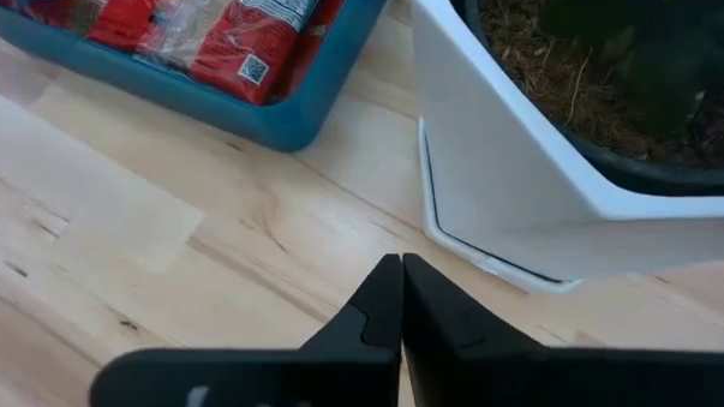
- Is it the case that the spot at pixel (x=452, y=97) is closer to the camera than the spot at pixel (x=83, y=255)?
= yes
- What depth would a depth sensor at the camera report for the spot at pixel (x=695, y=85)? Use cm. Just the number.
= 9.9
- Need the farther of the spot at pixel (x=228, y=51) and the spot at pixel (x=489, y=339) from the camera.
= spot at pixel (x=228, y=51)
- Is the camera more than 4 cm away from the spot at pixel (x=575, y=156)?
= yes
- What is the direct line distance between the spot at pixel (x=489, y=339) and the spot at pixel (x=452, y=97)? Use cm. Just the number.
= 8.0
- Estimate how far the spot at pixel (x=228, y=51) lies from the spot at pixel (x=695, y=85) in the physical scene. Use cm. Just the number.
= 19.5
- What's the 3D distance the spot at pixel (x=83, y=255) to the spot at pixel (x=399, y=265)? Use cm. Just the number.
= 21.4
- Is the spot at pixel (x=399, y=265) more distant from the camera than 5.4 cm?
= yes
